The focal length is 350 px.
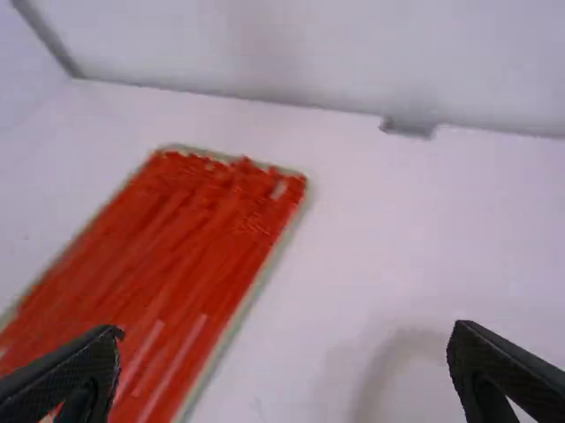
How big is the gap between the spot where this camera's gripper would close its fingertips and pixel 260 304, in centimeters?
25.2

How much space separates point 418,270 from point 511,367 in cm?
26.9

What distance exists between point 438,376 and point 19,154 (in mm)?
733

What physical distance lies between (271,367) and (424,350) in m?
0.129

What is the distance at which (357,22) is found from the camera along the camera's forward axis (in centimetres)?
40.7

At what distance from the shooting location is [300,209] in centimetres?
38.6

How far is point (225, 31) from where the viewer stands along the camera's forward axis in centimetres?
50.8

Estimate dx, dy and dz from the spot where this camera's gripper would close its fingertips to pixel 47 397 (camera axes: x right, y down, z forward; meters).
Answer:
(-0.047, 0.001, -0.027)

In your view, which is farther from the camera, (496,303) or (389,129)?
(389,129)

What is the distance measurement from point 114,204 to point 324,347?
0.332 meters

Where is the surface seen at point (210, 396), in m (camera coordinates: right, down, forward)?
(-0.063, 0.157, 0.298)

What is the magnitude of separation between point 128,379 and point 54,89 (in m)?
0.708

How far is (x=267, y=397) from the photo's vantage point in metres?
0.288

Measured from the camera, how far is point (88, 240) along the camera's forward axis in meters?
0.432

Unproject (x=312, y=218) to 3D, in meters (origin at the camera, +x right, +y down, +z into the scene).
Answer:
(0.033, 0.004, 0.390)

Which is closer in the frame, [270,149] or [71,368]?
[71,368]

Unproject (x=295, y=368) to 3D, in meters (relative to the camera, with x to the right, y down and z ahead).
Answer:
(0.010, 0.132, 0.296)

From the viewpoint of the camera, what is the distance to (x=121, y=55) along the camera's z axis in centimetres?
66.5

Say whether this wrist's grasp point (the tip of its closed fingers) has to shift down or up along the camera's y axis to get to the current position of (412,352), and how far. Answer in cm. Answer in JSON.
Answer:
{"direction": "down", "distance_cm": 7.8}

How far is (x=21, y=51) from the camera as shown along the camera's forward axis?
0.682 meters

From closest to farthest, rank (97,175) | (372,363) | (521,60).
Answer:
1. (372,363)
2. (521,60)
3. (97,175)

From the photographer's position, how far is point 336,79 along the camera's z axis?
18.91 inches

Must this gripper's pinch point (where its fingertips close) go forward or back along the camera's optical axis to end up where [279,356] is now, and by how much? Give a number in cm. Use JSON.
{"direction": "forward", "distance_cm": 21.1}

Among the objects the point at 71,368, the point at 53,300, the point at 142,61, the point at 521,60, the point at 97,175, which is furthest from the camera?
the point at 142,61

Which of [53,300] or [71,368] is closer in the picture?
[71,368]

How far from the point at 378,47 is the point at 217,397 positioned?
418 millimetres

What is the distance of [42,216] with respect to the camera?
1.627 feet
